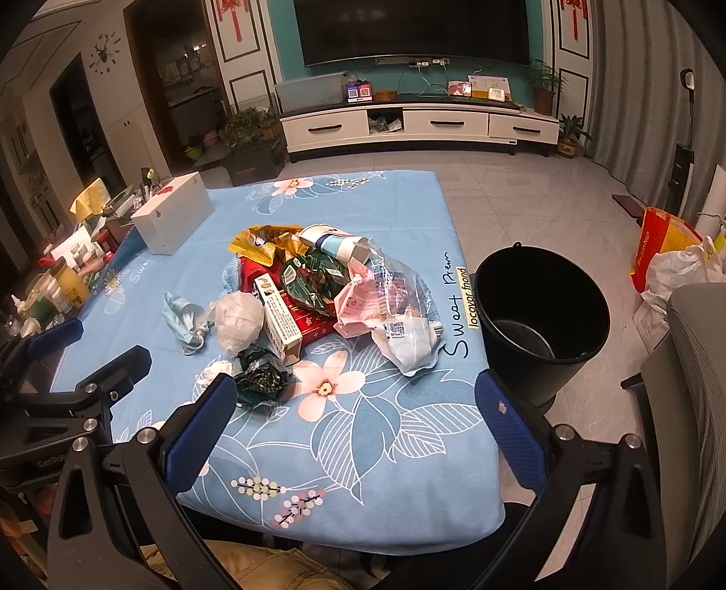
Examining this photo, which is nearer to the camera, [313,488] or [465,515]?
[465,515]

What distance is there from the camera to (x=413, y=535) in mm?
187

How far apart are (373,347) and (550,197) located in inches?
61.65

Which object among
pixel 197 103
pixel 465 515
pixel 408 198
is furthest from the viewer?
pixel 197 103

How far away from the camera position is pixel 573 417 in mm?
567

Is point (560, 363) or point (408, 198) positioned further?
point (408, 198)

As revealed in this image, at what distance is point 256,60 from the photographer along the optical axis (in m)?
1.508

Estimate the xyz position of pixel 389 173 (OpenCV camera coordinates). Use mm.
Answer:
(65, -292, 641)

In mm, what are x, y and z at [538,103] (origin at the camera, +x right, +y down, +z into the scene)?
(1369, -1482, 1520)

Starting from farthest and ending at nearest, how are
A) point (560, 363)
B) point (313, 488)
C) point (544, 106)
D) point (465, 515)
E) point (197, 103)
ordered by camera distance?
point (197, 103) > point (544, 106) > point (560, 363) > point (313, 488) > point (465, 515)

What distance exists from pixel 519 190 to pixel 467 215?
477mm

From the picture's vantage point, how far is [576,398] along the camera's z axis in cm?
59.9

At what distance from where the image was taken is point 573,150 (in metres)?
1.656

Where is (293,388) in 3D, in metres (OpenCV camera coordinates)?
(-0.079, 0.107, 0.307)

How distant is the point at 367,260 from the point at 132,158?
326.2 cm

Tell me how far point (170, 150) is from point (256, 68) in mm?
1346

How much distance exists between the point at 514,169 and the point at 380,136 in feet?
3.050

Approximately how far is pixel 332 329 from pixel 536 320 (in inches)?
15.39

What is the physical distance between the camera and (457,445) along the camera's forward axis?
243 mm

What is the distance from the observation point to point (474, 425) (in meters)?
0.253

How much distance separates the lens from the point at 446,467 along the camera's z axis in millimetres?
230

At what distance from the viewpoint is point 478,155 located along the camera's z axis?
171.2 cm

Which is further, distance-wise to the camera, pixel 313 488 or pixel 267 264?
pixel 267 264
